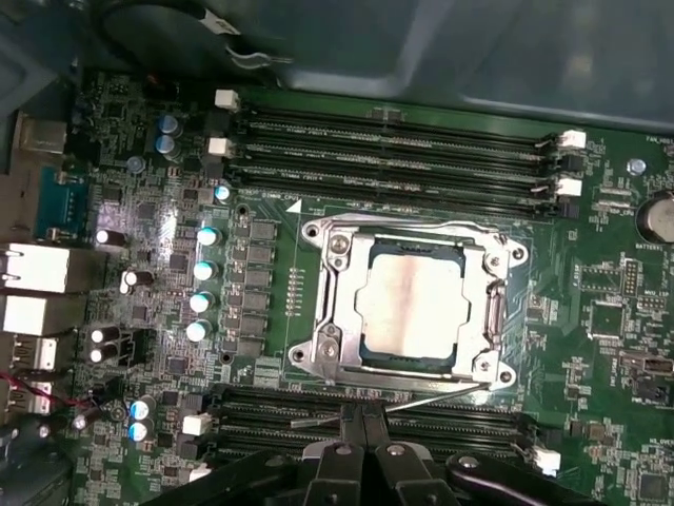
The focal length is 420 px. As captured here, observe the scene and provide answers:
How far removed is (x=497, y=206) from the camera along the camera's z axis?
0.189 m

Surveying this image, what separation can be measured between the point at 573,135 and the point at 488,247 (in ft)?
0.190

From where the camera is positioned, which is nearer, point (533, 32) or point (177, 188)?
point (533, 32)

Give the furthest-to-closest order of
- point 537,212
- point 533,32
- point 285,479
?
1. point 537,212
2. point 533,32
3. point 285,479

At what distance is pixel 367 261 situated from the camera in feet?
0.601

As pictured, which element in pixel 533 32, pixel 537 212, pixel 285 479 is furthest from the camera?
pixel 537 212

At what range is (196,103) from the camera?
7.47 inches

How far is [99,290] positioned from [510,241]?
0.615 ft

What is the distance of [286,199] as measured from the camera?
0.190m

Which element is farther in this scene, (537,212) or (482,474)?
(537,212)

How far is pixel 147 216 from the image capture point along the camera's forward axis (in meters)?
0.188

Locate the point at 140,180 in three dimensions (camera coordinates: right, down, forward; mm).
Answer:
(-88, -35, 188)

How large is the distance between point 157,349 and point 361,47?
0.154 metres

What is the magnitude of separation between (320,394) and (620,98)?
7.00 inches

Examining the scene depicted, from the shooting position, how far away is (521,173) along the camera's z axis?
0.188 meters

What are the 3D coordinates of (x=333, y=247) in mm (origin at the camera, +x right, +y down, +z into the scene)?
(-1, -5, 185)

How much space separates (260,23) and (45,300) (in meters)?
0.132

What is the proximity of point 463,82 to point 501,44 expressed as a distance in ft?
0.099

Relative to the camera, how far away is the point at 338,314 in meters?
0.183

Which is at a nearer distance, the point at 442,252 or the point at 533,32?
the point at 533,32

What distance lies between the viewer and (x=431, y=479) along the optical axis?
0.092 meters

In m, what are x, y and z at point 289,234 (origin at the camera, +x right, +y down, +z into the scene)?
(-0.021, -0.011, 0.189)

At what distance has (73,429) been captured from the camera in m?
0.185
